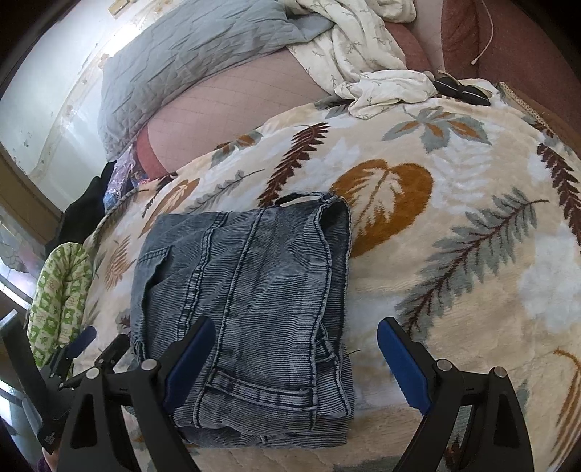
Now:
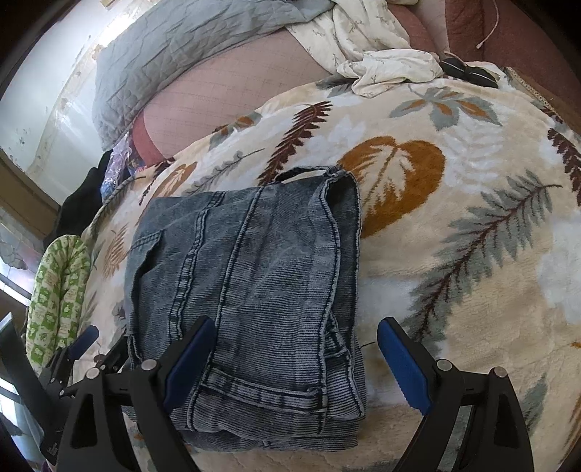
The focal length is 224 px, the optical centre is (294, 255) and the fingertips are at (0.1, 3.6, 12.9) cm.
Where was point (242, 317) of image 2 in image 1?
[243, 327]
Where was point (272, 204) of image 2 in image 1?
[272, 227]
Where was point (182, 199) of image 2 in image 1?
[187, 217]
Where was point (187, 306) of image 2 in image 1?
[194, 316]
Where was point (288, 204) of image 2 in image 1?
[286, 227]
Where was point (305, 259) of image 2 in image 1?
[300, 277]
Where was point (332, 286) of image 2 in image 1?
[323, 301]
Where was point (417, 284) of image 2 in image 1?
[402, 299]
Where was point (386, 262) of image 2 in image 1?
[373, 279]
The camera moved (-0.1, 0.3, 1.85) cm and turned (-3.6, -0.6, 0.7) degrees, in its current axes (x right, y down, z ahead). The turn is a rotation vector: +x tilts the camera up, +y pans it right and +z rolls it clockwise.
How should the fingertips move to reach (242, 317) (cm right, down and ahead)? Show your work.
In image 1: (243, 327)
Lens distortion: small
With the camera's turn undone = (243, 327) rotated by (3.6, 0.6, -0.7) degrees = (247, 312)
Disparity in x = 247 - 242 = 5 px, too small to triangulate
Depth ~ 12.0 cm
Right of the camera ~ -2.9 cm
Down from the camera ~ 3.5 cm
Offset = (right, down, depth) - fingertips = (-2.9, 3.5, 12.0) - (0.1, 3.6, 12.9) = (-3.0, -0.1, -0.9) cm
Would the fingertips close on that exact spot? maybe
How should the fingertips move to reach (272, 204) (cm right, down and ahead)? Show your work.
In image 1: (272, 227)
Lens distortion: small
With the camera's turn undone = (272, 227) rotated by (3.6, 0.6, -0.7) degrees = (274, 213)
Disparity in y = 213 - 204 = 9 px, too small to triangulate
Depth ~ 15.7 cm
Right of the camera = (x - centre x) * depth / focal length = (272 - 294) * 15.7 / 224 = -1.5 cm
Down from the camera = (y - centre y) * depth / focal length = (204 - 255) * 15.7 / 224 = -3.6 cm
Offset = (right, down, depth) - fingertips = (-1.5, -3.6, 15.7) - (0.1, 3.6, 12.9) = (-1.6, -7.2, 2.8) cm
Would the fingertips close on that exact spot? no
